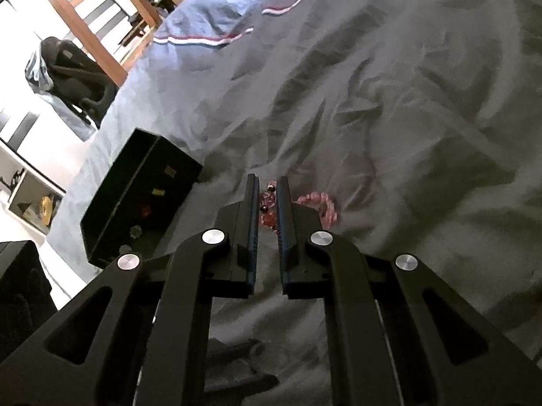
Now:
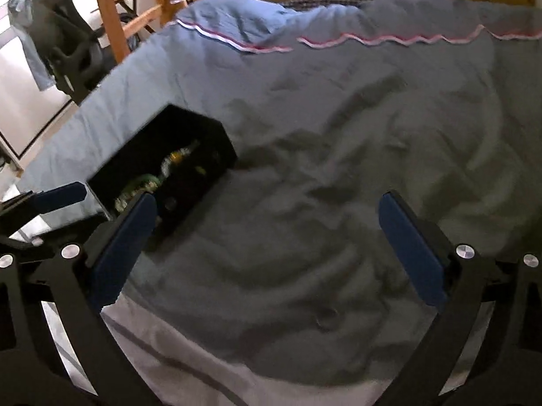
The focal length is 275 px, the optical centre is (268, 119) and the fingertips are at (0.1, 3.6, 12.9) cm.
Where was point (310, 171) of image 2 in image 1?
[257, 171]
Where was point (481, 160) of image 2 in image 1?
[502, 97]
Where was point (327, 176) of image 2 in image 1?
[272, 175]
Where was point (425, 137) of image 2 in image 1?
[401, 84]
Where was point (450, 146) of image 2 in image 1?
[442, 86]
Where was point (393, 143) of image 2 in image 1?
[355, 108]
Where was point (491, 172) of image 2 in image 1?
[524, 117]
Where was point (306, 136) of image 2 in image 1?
[251, 126]
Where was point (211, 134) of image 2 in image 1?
[156, 152]
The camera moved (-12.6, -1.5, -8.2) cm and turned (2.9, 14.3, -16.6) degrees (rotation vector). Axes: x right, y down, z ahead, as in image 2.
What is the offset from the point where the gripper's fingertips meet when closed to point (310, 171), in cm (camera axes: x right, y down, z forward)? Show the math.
Match in image 1: (257, 171)
Lens distortion: small
With the camera's turn undone = (257, 171) rotated by (-2.9, -14.3, 16.6) degrees = (169, 172)
Shift in x = 169 − 310 = -141 px
Pixels from centre = 169 − 268 = -99 px
Depth = (focal length × move right − pixels from centre × move ahead) / shift = (275 × (-12.6) − (-99) × (-8.2)) / (-141) = (-3465 − 811.8) / (-141) = -4276.8 / (-141) = 30.3 cm
Right of the camera ≈ 4.7 cm
Down from the camera ≈ 5.9 cm
From the fingertips = (right, down, depth) − fingertips = (4.7, 5.9, 30.3) − (0.1, 3.6, 12.9) = (4.6, 2.3, 17.4) cm
If I closed now, would that point be between the fingertips? no
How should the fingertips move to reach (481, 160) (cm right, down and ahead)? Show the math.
Match in image 1: (502, 97)
Lens distortion: too large to triangulate
Depth by eye ≈ 21.9 cm
Right of the camera ≈ 22.1 cm
Down from the camera ≈ 4.3 cm
From the fingertips = (right, down, depth) − fingertips = (22.1, 4.3, 21.9) − (0.1, 3.6, 12.9) = (22.0, 0.7, 9.0) cm
If I closed now, would that point be between the fingertips? no
